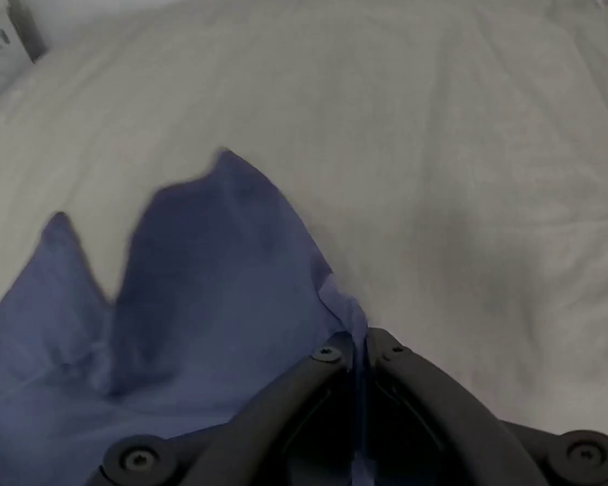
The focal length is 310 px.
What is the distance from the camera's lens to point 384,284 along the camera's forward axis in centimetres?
18.2

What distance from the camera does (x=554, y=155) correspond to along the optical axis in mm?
184

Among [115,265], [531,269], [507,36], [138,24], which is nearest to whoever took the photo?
[531,269]

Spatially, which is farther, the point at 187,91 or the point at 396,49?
the point at 187,91

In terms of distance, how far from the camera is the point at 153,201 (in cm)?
25.2

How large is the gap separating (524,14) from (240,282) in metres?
0.543

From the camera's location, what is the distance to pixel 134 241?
0.236 meters

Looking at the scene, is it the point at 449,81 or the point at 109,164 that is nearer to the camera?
the point at 449,81

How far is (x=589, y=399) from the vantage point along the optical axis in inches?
4.49

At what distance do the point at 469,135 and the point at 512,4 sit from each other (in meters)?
0.396

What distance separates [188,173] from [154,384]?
0.172 metres

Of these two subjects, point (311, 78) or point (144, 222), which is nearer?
point (144, 222)

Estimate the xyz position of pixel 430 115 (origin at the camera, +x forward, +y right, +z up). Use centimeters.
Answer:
(23.1, 10.6, 10.8)

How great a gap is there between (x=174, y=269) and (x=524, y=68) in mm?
387

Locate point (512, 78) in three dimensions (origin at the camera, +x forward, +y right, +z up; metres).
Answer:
(0.233, 0.208, 0.166)

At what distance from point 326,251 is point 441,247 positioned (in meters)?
0.074

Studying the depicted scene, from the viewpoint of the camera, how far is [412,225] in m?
0.194

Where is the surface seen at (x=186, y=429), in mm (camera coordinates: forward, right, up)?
(164, -76, -114)

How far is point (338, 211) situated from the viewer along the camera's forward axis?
21.1 centimetres

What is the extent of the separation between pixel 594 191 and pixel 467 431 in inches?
9.03

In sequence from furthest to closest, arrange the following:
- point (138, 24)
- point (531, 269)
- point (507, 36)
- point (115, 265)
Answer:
1. point (138, 24)
2. point (507, 36)
3. point (115, 265)
4. point (531, 269)

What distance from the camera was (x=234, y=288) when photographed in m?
0.193

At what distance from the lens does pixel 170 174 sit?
0.266 meters
